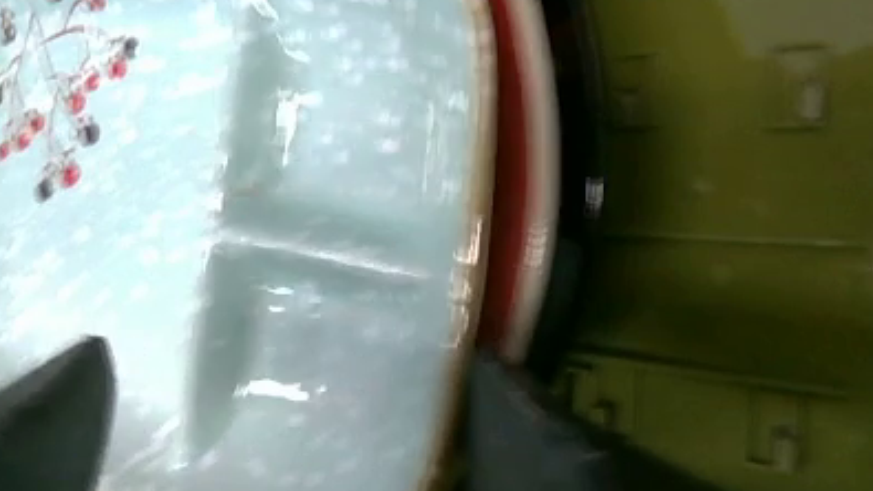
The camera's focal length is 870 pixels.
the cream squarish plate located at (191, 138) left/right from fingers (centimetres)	2.3 to the left
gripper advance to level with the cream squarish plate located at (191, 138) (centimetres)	6.2
